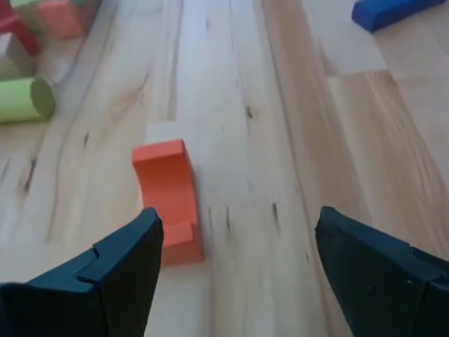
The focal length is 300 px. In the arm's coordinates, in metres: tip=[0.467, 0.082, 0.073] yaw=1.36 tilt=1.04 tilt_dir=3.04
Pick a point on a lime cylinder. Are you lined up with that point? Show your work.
Lime cylinder: pixel (8, 101)
Spot straight below the gripper: (251, 278)
Error right in the picture ≈ -0.161 m
Error up in the picture ≈ 0.123 m
Picture right, in the arm's axes = (cos(yaw), sin(yaw)) = (cos(1.36), sin(1.36)) = (0.209, 0.978)
Picture up, in the arm's axes = (-sin(yaw), cos(yaw)) = (-0.978, 0.209)
Move = error right × picture right + error up × picture up = -0.161 × (0.209, 0.978) + 0.123 × (-0.978, 0.209) = (-0.154, -0.132) m
Goal = tip + move = (0.467, 0.082) + (-0.154, -0.132) = (0.313, -0.050) m
Distance to move = √((-0.154)² + (-0.132)²) = 0.203 m
Lined up (within 0.02 m)? 0.203 ≥ 0.02, so no
